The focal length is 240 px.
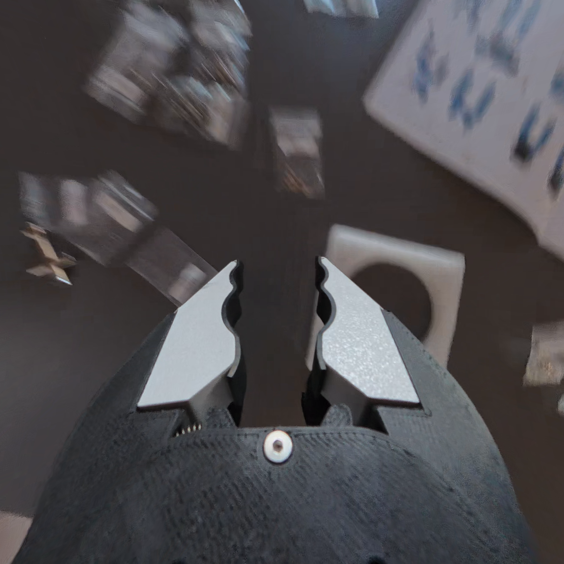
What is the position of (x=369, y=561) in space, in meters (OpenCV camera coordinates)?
(0.014, 0.044, 0.037)

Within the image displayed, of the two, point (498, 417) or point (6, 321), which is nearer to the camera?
point (6, 321)

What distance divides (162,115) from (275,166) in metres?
0.095

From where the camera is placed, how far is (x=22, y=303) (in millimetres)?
177

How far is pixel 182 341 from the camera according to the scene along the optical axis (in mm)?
80

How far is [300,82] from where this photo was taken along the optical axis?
0.197 metres

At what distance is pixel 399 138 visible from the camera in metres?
0.207

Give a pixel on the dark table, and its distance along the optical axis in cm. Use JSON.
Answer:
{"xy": [274, 198], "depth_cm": 19.7}

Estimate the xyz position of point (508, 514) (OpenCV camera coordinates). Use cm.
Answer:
(4.2, 4.3, 4.4)

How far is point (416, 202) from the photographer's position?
0.690ft

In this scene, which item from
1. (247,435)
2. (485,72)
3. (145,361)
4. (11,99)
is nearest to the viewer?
(247,435)

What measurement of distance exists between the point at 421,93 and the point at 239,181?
0.582 feet

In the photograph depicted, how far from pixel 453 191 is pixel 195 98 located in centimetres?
23.2

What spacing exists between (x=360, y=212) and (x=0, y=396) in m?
0.314

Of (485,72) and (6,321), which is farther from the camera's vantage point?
(485,72)

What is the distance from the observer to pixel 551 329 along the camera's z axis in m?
0.227

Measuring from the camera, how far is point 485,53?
210 mm

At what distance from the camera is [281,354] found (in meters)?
0.199
